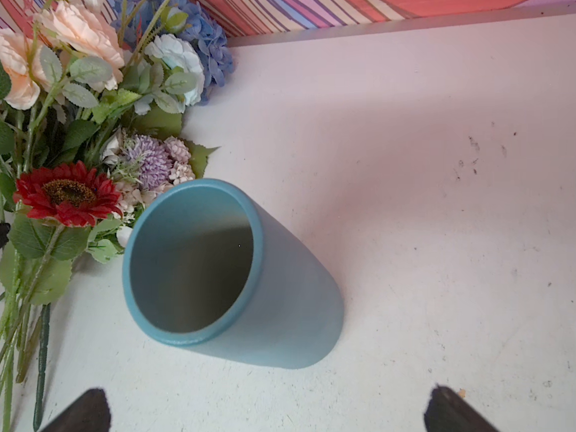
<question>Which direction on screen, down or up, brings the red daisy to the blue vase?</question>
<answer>down</answer>
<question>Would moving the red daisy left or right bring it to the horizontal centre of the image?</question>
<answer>right</answer>
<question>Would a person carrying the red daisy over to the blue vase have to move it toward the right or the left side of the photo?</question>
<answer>right</answer>
